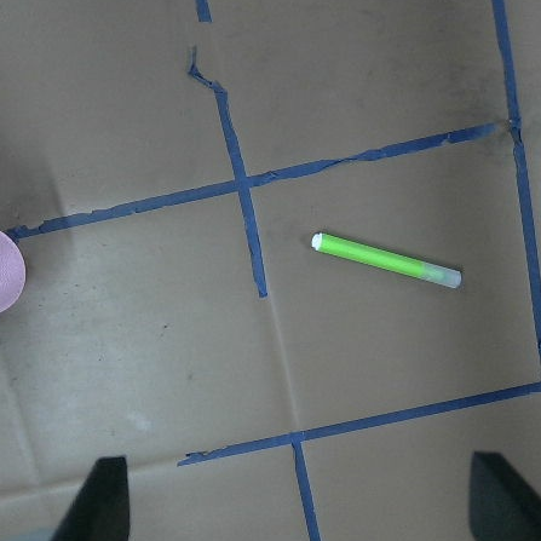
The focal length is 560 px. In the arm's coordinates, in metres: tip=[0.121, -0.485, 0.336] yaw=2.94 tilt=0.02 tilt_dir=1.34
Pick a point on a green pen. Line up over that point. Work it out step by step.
Green pen: pixel (328, 245)
Spot straight below the gripper: (269, 286)
Gap right in the image ≈ 0.051 m
Gap up in the image ≈ 0.037 m
Image right, in the arm's axes = (cos(yaw), sin(yaw)) = (cos(2.94), sin(2.94)) = (-0.980, 0.200)
Image up, in the arm's axes = (-sin(yaw), cos(yaw)) = (-0.200, -0.980)
Move = gap right × image right + gap up × image up = 0.051 × (-0.980, 0.200) + 0.037 × (-0.200, -0.980) = (-0.057, -0.026) m
New position = tip + move = (0.121, -0.485) + (-0.057, -0.026) = (0.064, -0.511) m
Length of the move = √((-0.057)² + (-0.026)²) = 0.063 m
Lined up to begin with (within 0.02 m)? 0.063 ≥ 0.02, so no
